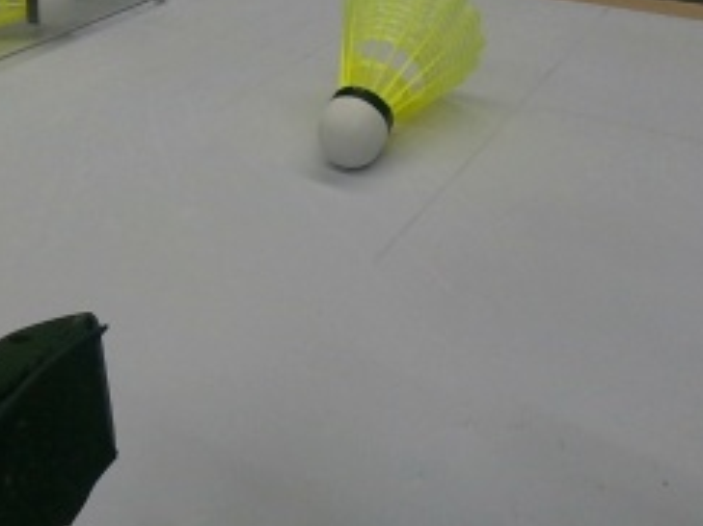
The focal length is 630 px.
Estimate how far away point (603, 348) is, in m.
0.178
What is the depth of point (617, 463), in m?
0.151
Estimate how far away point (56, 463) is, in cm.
7.5
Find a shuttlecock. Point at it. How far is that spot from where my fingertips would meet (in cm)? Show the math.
Where the fingertips would meet: at (413, 354), depth: about 11.2 cm
Shuttlecock: at (412, 36), depth: about 24.5 cm
Forward = object depth - fingertip depth = 24.5 - 11.2 = 13.3 cm
Right of the fingertips: about 1.0 cm
Down from the fingertips: about -11.6 cm
Straight-line distance = sqrt(forward^2 + right^2 + down^2) = sqrt(13.3^2 + 1.0^2 + (-11.6)^2) = 17.7 cm
